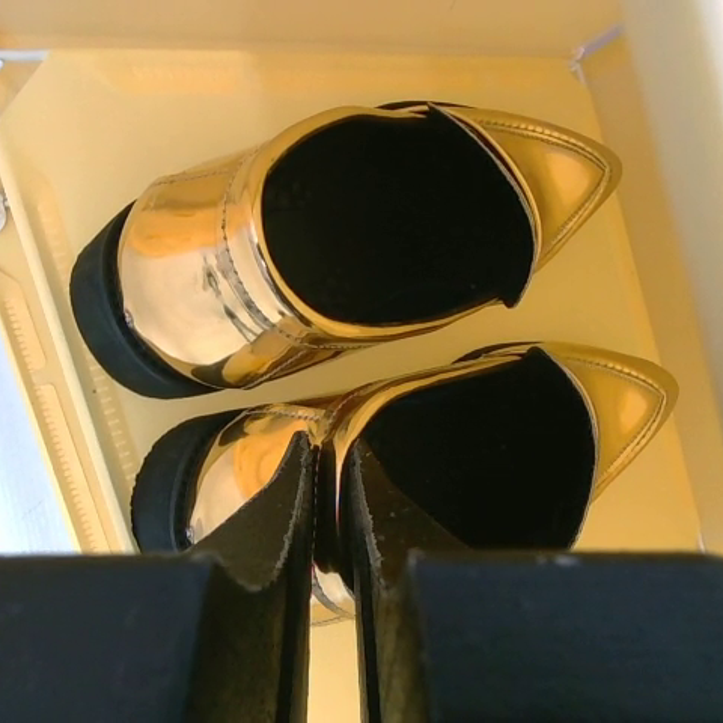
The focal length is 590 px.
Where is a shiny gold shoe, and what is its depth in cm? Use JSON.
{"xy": [374, 225], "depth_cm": 17.0}
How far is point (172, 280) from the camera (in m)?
0.161
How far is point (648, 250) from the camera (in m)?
0.415
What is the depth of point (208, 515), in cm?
17.0
